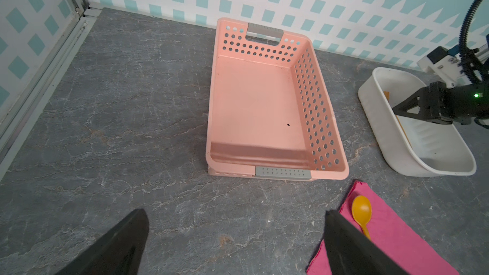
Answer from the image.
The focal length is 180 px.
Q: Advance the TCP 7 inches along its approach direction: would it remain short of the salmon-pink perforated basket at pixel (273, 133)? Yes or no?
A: Yes.
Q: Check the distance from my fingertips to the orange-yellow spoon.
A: Approx. 12.7 inches.
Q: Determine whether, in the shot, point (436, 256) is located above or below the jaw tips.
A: Below.
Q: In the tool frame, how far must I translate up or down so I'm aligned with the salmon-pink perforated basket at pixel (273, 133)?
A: 3.9 inches down.
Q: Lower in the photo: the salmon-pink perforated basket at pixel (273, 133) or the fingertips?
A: The fingertips.
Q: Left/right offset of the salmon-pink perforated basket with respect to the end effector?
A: 3.2 inches to the right.
